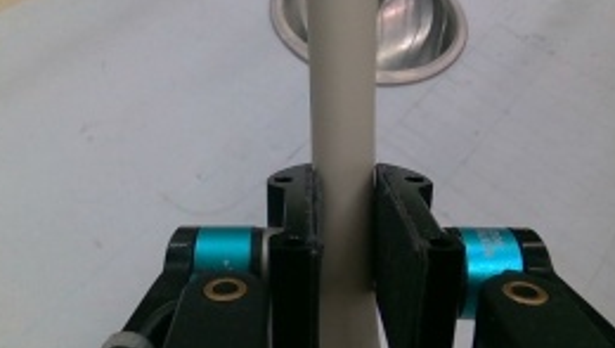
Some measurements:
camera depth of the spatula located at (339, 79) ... 4 inches
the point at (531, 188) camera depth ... 12 inches
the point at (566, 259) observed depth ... 11 inches
